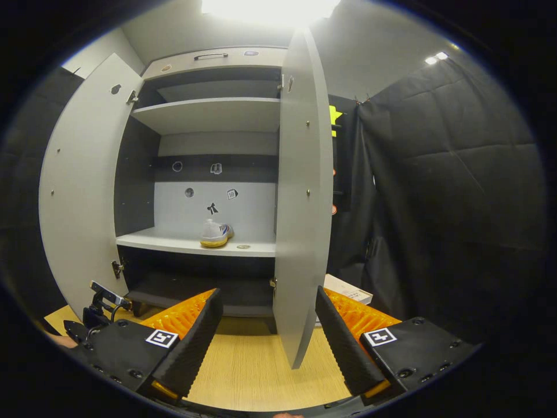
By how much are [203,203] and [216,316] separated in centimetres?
60.5

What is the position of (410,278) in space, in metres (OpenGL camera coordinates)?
(0.683, -0.397, -0.708)

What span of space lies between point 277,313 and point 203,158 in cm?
63.5

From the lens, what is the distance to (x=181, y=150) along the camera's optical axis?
623mm

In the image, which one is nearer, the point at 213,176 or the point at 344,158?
the point at 213,176

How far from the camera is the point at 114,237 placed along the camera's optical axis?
1.182ft

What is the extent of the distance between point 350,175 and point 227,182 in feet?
2.518

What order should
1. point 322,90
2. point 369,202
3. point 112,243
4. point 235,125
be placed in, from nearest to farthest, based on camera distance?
point 322,90
point 112,243
point 235,125
point 369,202

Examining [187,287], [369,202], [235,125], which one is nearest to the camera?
[187,287]

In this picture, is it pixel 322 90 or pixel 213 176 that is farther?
pixel 213 176

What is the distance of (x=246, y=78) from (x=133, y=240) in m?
0.661

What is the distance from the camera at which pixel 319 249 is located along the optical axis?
0.191 m

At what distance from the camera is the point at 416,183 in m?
0.688

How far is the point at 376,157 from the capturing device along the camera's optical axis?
97.7cm

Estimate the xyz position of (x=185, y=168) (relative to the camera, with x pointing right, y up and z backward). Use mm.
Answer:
(-354, 181, -635)

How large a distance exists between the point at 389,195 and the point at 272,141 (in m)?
0.714

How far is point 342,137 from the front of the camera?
3.507 ft

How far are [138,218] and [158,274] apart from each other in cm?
24.8

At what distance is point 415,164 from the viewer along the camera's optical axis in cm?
67.3

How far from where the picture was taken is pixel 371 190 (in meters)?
1.053

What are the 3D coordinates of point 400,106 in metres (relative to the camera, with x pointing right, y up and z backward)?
(0.674, 0.638, -0.700)

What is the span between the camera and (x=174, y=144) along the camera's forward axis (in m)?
0.613

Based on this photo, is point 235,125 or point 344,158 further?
point 344,158
